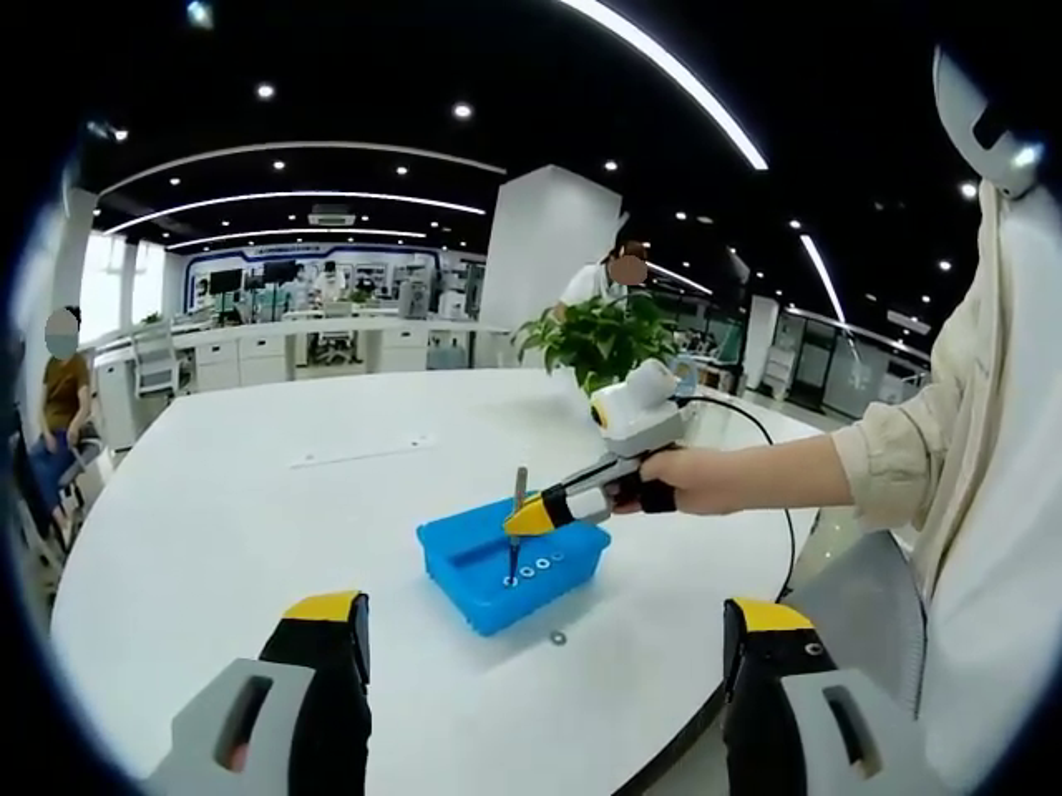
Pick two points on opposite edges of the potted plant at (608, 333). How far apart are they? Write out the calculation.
Real size ≈ 30.8 cm
Edge pixels: (544, 362), (660, 312)
Apparent size = √((660 − 544)² + (362 − 312)²) = 126 px
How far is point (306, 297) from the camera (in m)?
3.975
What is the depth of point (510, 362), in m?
3.153
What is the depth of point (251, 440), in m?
0.485
